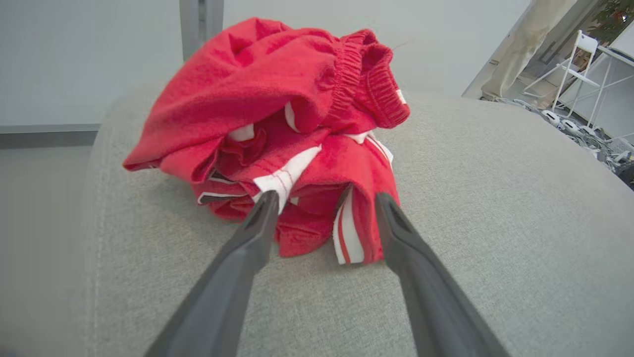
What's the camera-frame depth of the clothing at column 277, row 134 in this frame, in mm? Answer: In this image, the depth of the clothing at column 277, row 134 is roughly 137 mm.
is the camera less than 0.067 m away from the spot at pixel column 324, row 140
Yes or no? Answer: no
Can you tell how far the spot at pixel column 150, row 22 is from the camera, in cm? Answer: From where the picture was taken, the spot at pixel column 150, row 22 is about 45 cm away.
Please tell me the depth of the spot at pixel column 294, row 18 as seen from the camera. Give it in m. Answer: In camera coordinates, the spot at pixel column 294, row 18 has a depth of 0.55 m.
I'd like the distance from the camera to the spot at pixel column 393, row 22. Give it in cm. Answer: The range from the camera to the spot at pixel column 393, row 22 is 65 cm.
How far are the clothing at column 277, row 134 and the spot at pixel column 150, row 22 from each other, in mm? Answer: The real-world distance between the clothing at column 277, row 134 and the spot at pixel column 150, row 22 is approximately 516 mm.
